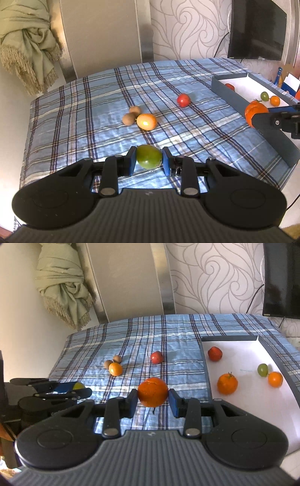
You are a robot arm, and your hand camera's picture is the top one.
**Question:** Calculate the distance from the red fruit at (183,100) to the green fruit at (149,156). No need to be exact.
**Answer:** 19 centimetres

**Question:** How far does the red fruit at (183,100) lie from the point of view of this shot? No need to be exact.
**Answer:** 30 centimetres

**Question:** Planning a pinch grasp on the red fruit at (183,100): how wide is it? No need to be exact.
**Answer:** 3 centimetres

